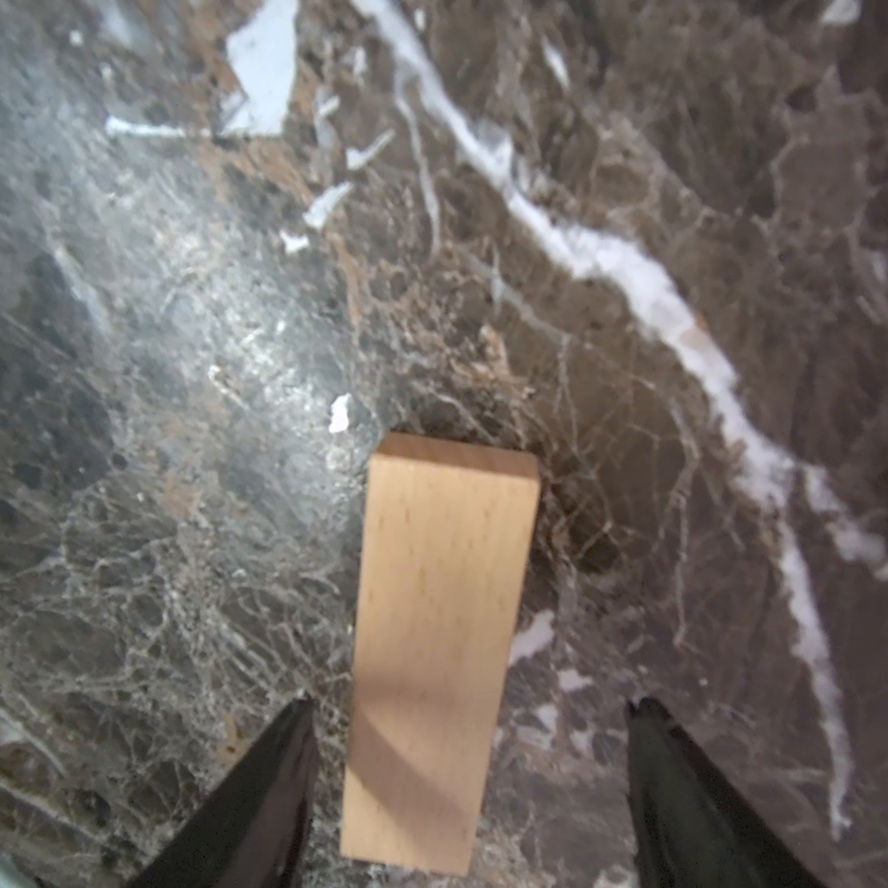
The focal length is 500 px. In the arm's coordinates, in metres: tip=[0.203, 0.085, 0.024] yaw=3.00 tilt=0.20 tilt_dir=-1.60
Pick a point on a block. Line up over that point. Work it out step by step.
Block: pixel (442, 616)
Going straight down, the gripper lands at: (472, 724)
Offset right in the picture ≈ -0.005 m
Offset up in the picture ≈ 0.022 m
Picture right, in the arm's axes = (cos(yaw), sin(yaw)) = (cos(3.00), sin(3.00)) = (-0.990, 0.141)
Picture up, in the arm's axes = (-sin(yaw), cos(yaw)) = (-0.141, -0.990)
Move = offset right * picture right + offset up * picture up = -0.005 * (-0.990, 0.141) + 0.022 * (-0.141, -0.990) = (0.002, -0.022) m
Goal = tip + move = (0.203, 0.085) + (0.002, -0.022) = (0.205, 0.063) m
Length of the move = sqrt(0.002^2 + (-0.022)^2) = 0.022 m
Lined up before moving (within 0.02 m)? 0.022 >= 0.02, so no
